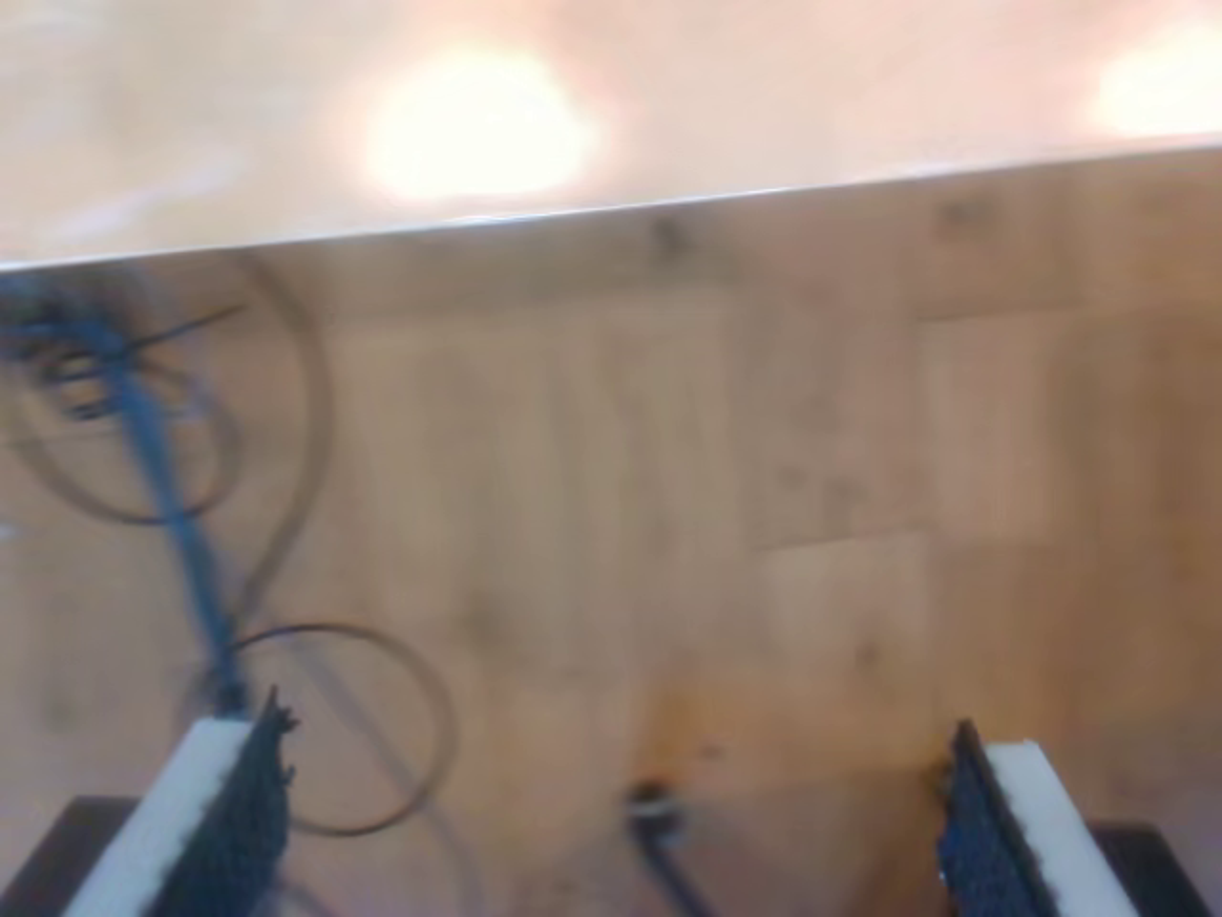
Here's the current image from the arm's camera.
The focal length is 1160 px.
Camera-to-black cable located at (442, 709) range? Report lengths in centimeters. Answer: 32.8
